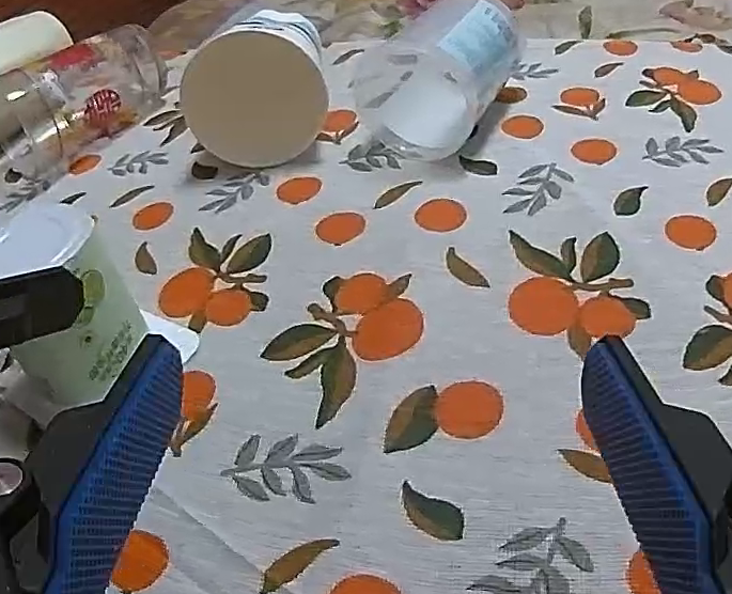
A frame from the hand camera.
The distance between the lens and the spot at pixel (400, 392) is 0.207 m.
The range from the camera to the spot at pixel (731, 346) is 0.192 m.
In the depth comparison of the spot at pixel (425, 385) and the spot at pixel (456, 572), the closer one is the spot at pixel (456, 572).
The camera's distance to the spot at pixel (68, 142) comes out to 0.343 m.
The distance separating the spot at pixel (400, 392) and the spot at pixel (425, 385) is roughly 0.008 m.
From the viewpoint of this photo, the spot at pixel (369, 11) is 1.186 m away.
In this image, the depth of the spot at pixel (650, 86) is roughly 0.314 m.
